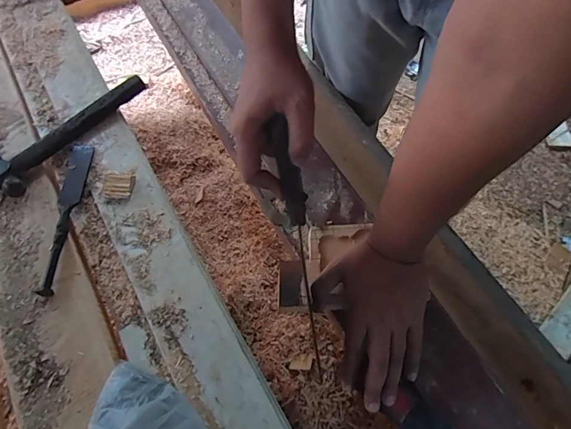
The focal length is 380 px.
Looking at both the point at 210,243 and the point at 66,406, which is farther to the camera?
the point at 210,243

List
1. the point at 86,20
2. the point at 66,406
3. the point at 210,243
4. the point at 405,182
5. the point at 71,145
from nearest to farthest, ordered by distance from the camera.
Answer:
the point at 405,182 → the point at 66,406 → the point at 71,145 → the point at 210,243 → the point at 86,20

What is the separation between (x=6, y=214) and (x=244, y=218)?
0.610 metres

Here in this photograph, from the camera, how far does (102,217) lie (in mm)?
540

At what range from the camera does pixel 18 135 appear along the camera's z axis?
0.605m

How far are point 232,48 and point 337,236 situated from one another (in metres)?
0.421

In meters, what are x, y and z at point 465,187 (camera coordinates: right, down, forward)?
(0.137, -0.021, 0.299)

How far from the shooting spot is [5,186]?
0.527 meters

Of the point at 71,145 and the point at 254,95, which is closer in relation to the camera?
the point at 254,95

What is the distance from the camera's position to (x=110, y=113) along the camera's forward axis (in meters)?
0.617

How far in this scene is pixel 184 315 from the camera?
18.94 inches

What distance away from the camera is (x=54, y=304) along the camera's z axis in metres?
0.482

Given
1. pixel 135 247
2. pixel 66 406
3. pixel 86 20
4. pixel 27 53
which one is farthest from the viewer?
pixel 86 20

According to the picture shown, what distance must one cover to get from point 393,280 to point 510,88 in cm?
26.3

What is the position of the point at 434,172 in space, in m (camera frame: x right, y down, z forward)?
(0.110, -0.031, 0.289)

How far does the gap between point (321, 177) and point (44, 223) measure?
16.19 inches

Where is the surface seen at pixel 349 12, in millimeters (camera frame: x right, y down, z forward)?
(90, -286, 543)

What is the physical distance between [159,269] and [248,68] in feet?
0.954

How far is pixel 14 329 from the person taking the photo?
0.465 m

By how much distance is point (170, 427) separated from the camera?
351 mm

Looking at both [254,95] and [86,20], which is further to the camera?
[86,20]

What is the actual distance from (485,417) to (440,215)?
0.247 m

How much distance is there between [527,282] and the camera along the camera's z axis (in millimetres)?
1148
